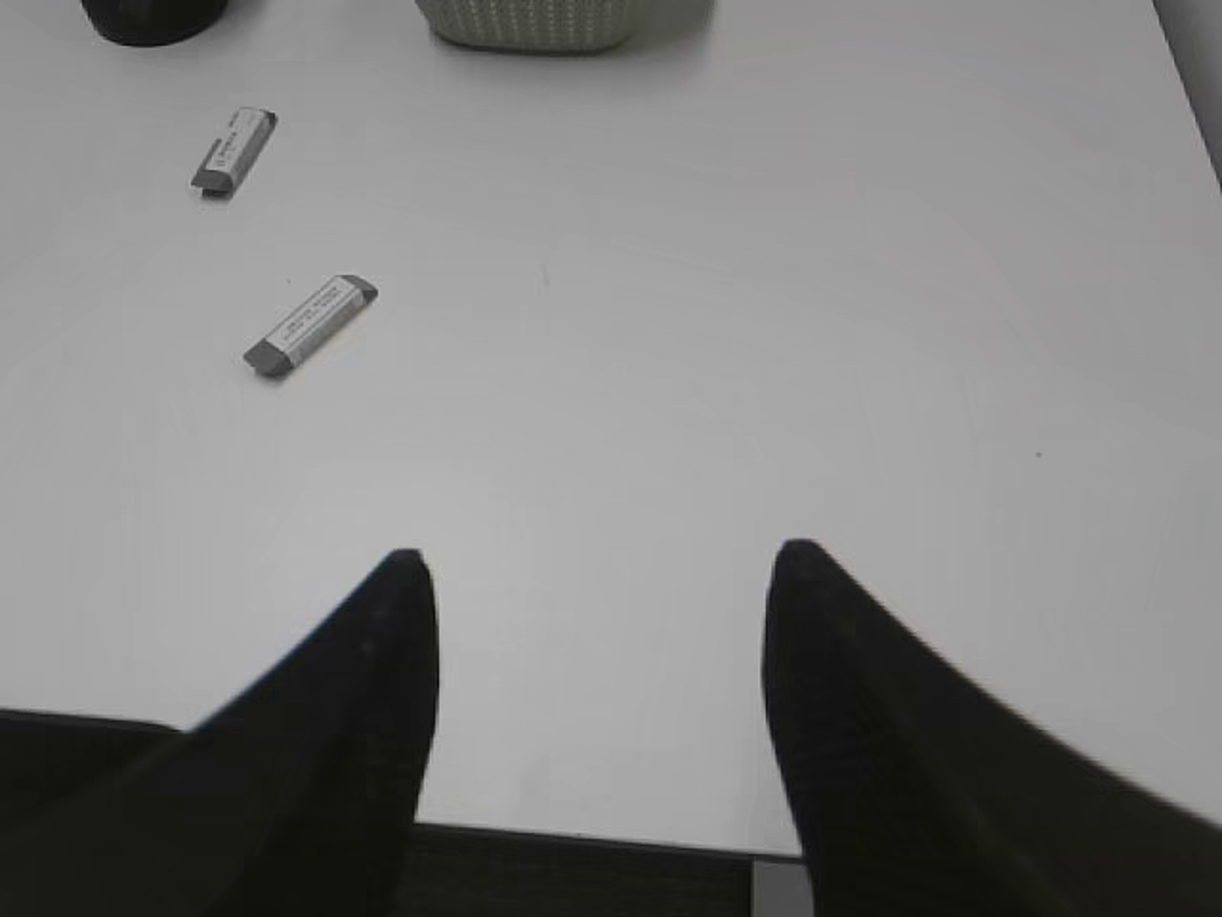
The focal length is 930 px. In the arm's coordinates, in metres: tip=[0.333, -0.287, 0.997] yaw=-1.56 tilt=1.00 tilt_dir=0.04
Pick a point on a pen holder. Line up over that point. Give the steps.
Pen holder: at (537, 27)
Spot straight below the gripper: (628, 873)
Gap right in the image ≈ -0.038 m
Gap up in the image ≈ 0.398 m
Image right, in the arm's axes = (cos(yaw), sin(yaw)) = (cos(-1.56), sin(-1.56)) = (0.011, -1.000)
Image up, in the arm's axes = (-sin(yaw), cos(yaw)) = (1.000, 0.011)
Move = gap right × image right + gap up × image up = -0.038 × (0.011, -1.000) + 0.398 × (1.000, 0.011) = (0.398, 0.042) m
Target = tip + move = (0.333, -0.287) + (0.398, 0.042) = (0.731, -0.245) m
Distance to move = √(0.398² + 0.042²) = 0.400 m
Lined up already (within 0.02 m)? 0.400 ≥ 0.02, so no
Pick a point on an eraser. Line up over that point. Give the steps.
Eraser: at (239, 144)
Spot straight below the gripper: (628, 873)
Gap right in the image ≈ -0.183 m
Gap up in the image ≈ 0.324 m
Image right, in the arm's axes = (cos(yaw), sin(yaw)) = (cos(-1.56), sin(-1.56)) = (0.011, -1.000)
Image up, in the arm's axes = (-sin(yaw), cos(yaw)) = (1.000, 0.011)
Move = gap right × image right + gap up × image up = -0.183 × (0.011, -1.000) + 0.324 × (1.000, 0.011) = (0.322, 0.187) m
Target = tip + move = (0.333, -0.287) + (0.322, 0.187) = (0.655, -0.100) m
Distance to move = √(0.322² + 0.187²) = 0.372 m
Lined up already (within 0.02 m)? 0.372 ≥ 0.02, so no
